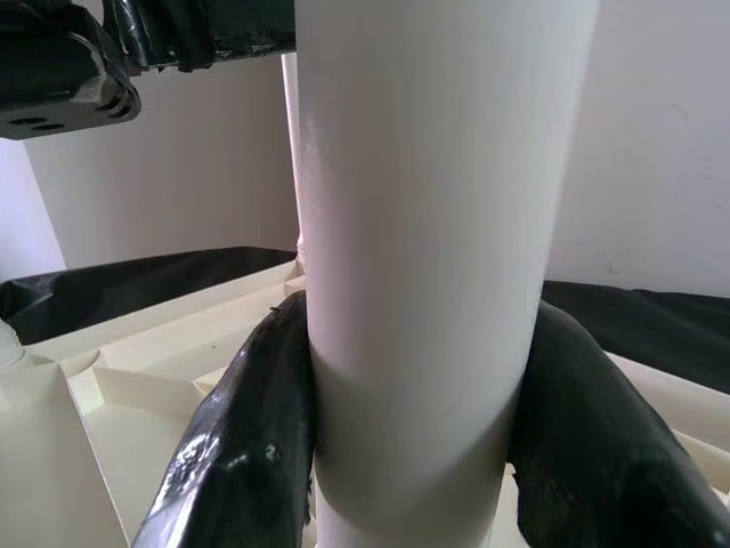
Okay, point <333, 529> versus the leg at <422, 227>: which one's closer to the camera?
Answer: The leg at <422, 227>.
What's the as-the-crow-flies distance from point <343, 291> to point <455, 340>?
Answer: Around 0.6 inches, point to point.
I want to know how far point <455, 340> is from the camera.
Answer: 2.4 inches or so.
